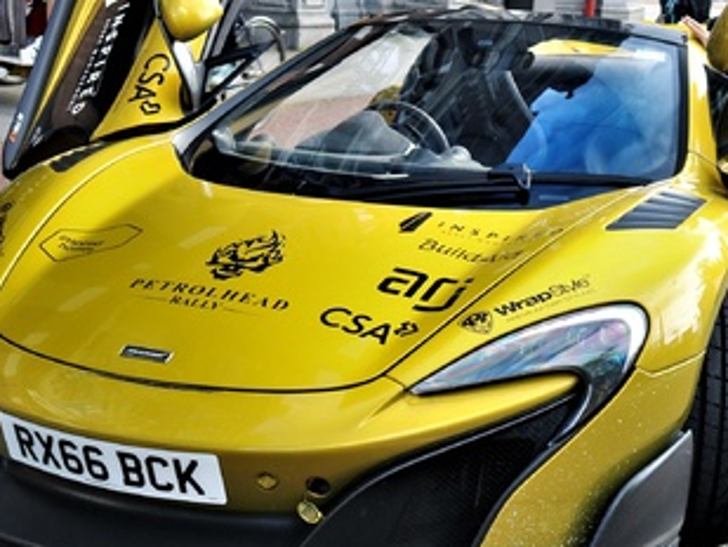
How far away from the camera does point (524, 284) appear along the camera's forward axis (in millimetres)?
3825

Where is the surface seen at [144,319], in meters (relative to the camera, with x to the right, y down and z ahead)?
(-0.50, 0.11, 3.87)

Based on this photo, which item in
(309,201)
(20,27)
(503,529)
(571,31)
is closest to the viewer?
(503,529)

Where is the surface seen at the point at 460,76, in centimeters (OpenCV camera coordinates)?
(29, -59, 502)

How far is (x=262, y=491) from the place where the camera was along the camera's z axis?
3.52 m

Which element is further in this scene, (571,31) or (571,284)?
(571,31)

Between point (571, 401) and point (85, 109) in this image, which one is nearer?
point (571, 401)

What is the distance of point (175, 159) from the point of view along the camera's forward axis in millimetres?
4806

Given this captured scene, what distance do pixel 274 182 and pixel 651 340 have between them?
126 centimetres

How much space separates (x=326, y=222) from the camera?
13.9 ft

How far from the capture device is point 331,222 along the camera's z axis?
13.9 ft

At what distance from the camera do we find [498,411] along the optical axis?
11.5ft

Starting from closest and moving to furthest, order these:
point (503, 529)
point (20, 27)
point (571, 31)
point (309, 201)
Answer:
point (503, 529), point (309, 201), point (571, 31), point (20, 27)

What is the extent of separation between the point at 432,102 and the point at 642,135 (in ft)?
2.08

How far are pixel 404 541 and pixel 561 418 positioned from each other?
1.40 feet

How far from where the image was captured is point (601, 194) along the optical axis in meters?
4.40

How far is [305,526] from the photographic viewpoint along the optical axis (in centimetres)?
353

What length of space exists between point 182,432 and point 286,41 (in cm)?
1435

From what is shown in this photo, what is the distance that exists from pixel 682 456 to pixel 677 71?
1.52 m

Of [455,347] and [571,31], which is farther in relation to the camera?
[571,31]

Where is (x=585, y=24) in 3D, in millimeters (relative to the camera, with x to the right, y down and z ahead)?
(702, -788, 5266)

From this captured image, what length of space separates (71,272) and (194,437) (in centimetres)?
82

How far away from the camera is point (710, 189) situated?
458 centimetres
